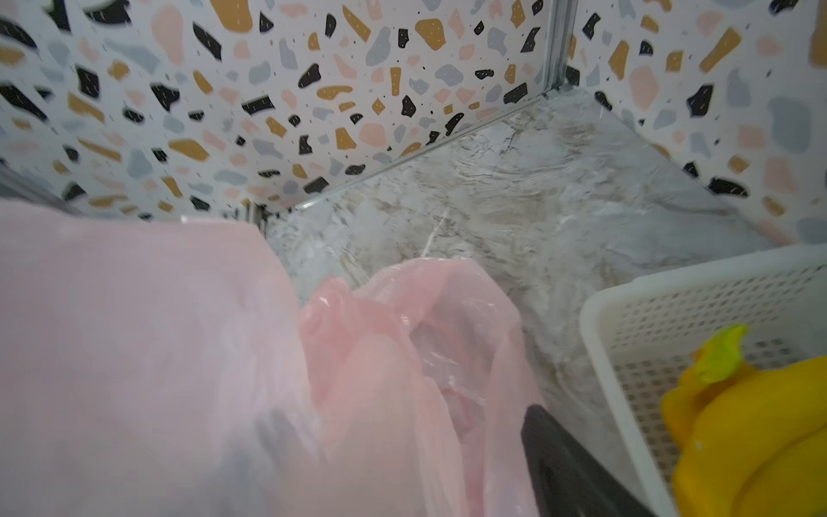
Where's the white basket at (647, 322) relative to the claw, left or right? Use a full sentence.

Relative to my fingers, the white basket at (647, 322) is on my right.

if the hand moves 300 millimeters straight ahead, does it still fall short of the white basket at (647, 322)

No

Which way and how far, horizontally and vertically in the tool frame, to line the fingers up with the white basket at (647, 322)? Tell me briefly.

It's 244 millimeters right and 100 millimeters down.

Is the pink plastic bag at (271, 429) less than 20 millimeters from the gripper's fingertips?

No

